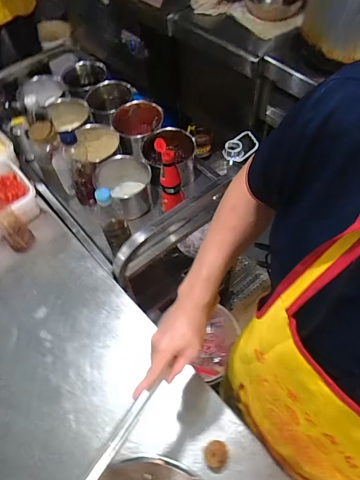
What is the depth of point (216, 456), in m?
0.582
